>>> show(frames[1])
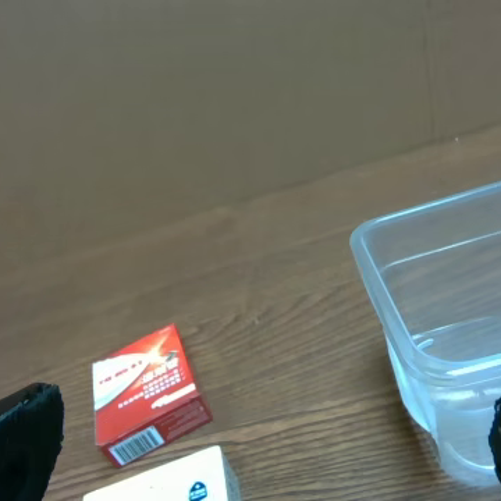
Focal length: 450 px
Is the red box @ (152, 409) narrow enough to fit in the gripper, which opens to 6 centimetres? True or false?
False.
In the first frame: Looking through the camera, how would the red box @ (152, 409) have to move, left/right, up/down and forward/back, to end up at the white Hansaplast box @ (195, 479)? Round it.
4 centimetres to the right, 2 centimetres down, 6 centimetres back.
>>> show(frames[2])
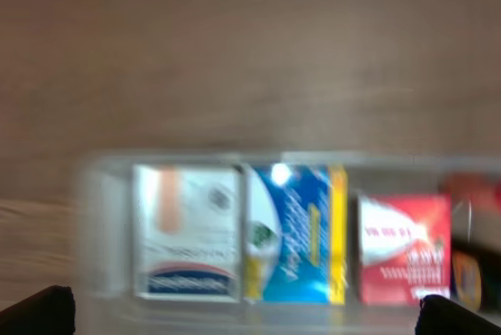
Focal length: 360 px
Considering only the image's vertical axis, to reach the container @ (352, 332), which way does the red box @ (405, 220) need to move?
Down.
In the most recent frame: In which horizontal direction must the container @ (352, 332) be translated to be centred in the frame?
Left.
